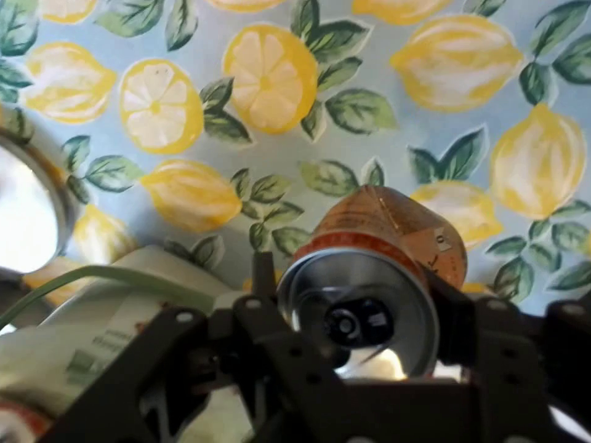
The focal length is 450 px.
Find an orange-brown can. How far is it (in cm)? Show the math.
Location: (354, 302)
Endpoints: (302, 247), (436, 318)
Size in the image = √((436 - 302)² + (318 - 247)²) = 152 px
Actual size ≈ 4.4 cm
Depth = focal length · actual size / size in the image = 450 · 4.4 / 152 = 13.0 cm
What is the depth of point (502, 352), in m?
0.095
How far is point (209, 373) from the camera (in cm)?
11.6
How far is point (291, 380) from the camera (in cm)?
8.7
